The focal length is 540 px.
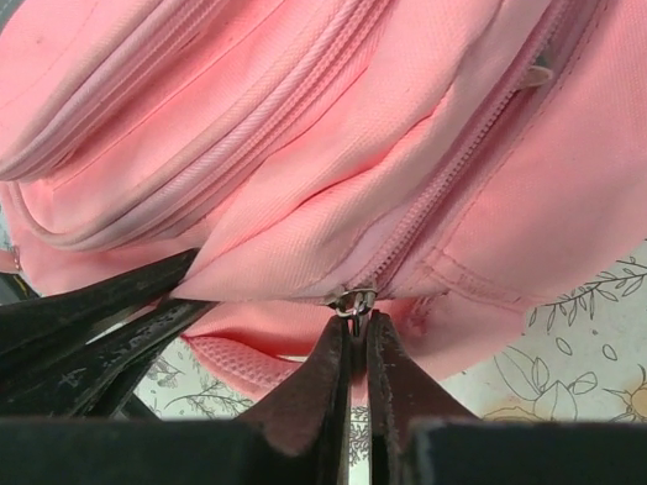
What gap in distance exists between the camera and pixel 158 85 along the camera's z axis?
0.146 meters

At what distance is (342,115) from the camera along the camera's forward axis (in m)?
0.119

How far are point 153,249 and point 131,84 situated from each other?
5.0 centimetres

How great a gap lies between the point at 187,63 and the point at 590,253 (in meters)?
0.119

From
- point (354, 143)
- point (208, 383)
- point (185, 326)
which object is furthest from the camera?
point (208, 383)

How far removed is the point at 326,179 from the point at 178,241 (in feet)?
0.206

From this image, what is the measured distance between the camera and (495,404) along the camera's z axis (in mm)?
202

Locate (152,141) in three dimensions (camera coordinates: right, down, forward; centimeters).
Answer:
(-4.6, -2.7, 14.8)

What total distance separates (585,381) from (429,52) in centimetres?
13.7

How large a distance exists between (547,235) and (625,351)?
0.237ft

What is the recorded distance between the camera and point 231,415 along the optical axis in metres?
0.295

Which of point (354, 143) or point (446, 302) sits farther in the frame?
point (446, 302)

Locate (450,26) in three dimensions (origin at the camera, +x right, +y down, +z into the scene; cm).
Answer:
(2.5, -4.2, 10.3)

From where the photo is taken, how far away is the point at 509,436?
0.032m

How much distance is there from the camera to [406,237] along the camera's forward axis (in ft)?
0.417

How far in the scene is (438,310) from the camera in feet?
0.488

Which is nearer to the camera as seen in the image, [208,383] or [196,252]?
[196,252]

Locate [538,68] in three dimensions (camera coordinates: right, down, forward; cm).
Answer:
(5.0, -4.1, 12.2)

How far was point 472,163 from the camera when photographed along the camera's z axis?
126 millimetres

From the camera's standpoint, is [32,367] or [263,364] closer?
[32,367]

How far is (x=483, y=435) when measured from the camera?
3.3cm

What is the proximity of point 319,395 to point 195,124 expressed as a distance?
0.266 feet

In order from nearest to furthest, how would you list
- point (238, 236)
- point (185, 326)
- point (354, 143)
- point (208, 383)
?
point (354, 143) → point (238, 236) → point (185, 326) → point (208, 383)
